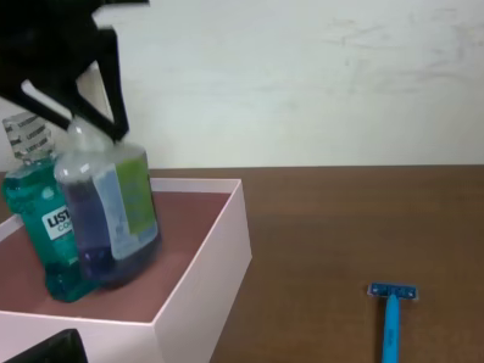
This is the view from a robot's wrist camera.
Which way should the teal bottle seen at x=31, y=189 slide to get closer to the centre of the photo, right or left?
right
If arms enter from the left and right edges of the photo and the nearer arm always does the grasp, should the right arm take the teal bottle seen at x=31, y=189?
no
